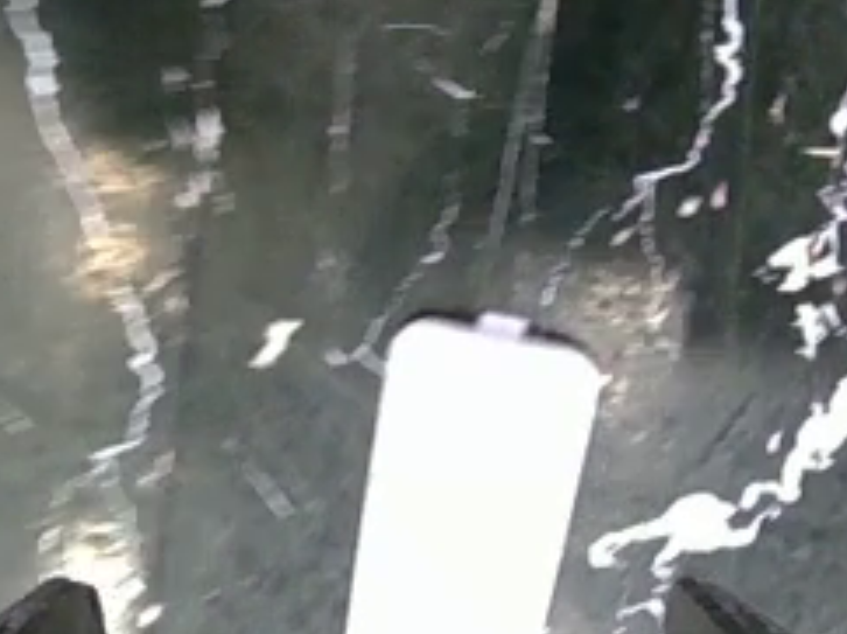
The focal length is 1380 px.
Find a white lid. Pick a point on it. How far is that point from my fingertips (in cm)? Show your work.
Where the fingertips would meet: pixel (386, 624), depth ≈ 14.9 cm
White lid: pixel (467, 516), depth ≈ 19.6 cm
Forward = object depth - fingertip depth = 19.6 - 14.9 = 4.7 cm
Right of the fingertips ≈ 1.1 cm
Down from the fingertips ≈ -0.9 cm
Straight-line distance = √(forward² + right² + down²) = √(4.7² + 1.1² + (-0.9)²) = 4.9 cm
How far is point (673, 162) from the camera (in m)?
0.164
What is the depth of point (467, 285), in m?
0.177
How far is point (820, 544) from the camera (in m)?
0.188
